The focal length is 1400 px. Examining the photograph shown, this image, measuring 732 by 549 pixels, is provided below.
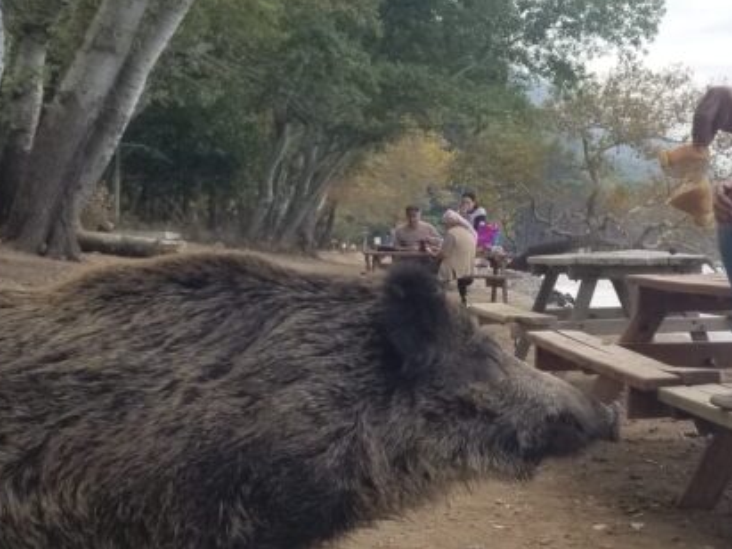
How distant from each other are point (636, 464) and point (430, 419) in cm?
330

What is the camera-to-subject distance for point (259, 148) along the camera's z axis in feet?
112

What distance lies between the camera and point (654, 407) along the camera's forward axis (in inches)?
216

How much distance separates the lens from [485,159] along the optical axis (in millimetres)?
45676

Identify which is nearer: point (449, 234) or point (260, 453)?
point (260, 453)

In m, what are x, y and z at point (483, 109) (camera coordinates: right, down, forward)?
(2.41, -3.35, 28.58)

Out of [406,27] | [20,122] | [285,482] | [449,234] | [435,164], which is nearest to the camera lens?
[285,482]

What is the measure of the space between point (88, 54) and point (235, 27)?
751 centimetres

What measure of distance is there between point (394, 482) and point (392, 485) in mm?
14

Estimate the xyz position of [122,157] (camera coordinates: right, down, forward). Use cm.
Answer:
(-557, -267, 3293)

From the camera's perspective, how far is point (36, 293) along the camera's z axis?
10.8 ft

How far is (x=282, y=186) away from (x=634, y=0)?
11.4 m

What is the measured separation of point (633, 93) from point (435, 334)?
36.7 meters

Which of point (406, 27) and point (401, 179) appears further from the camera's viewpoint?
point (401, 179)

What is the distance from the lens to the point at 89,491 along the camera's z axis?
299 cm

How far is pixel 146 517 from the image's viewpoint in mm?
3027

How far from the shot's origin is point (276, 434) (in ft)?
10.1

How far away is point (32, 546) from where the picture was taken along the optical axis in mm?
2961

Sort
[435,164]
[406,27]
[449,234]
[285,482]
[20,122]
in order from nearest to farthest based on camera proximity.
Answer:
[285,482] → [449,234] → [20,122] → [406,27] → [435,164]

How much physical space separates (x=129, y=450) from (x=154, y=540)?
0.21 m

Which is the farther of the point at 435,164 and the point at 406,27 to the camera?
the point at 435,164

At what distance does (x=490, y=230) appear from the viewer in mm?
26142

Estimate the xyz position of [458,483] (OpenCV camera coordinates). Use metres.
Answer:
(0.24, 0.54, 3.57)
